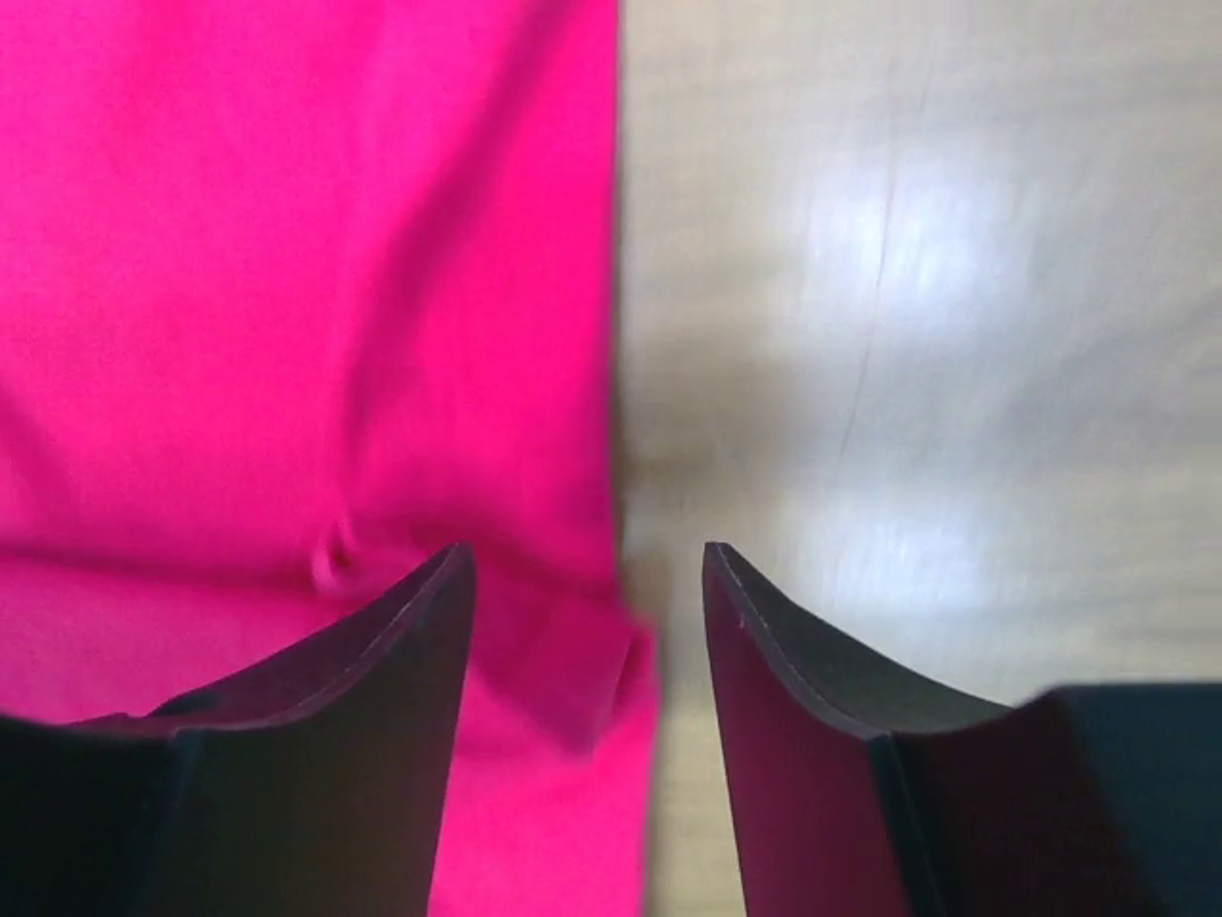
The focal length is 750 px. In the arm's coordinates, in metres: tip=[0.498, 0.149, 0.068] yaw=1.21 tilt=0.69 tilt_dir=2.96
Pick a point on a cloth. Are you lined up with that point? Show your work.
Cloth: pixel (308, 228)
Where the gripper would land if it went straight down: (614, 510)
Offset right in the image ≈ -0.070 m
Offset up in the image ≈ 0.069 m
Image right, in the arm's axes = (cos(yaw), sin(yaw)) = (cos(1.21), sin(1.21)) = (0.353, 0.936)
Image up, in the arm's axes = (-sin(yaw), cos(yaw)) = (-0.936, 0.353)
Move = offset right × image right + offset up × image up = -0.070 × (0.353, 0.936) + 0.069 × (-0.936, 0.353) = (-0.089, -0.041) m
Goal = tip + move = (0.498, 0.149) + (-0.089, -0.041) = (0.409, 0.108) m
Distance to move = √((-0.089)² + (-0.041)²) = 0.098 m
Lined up (within 0.02 m)? 0.098 ≥ 0.02, so no
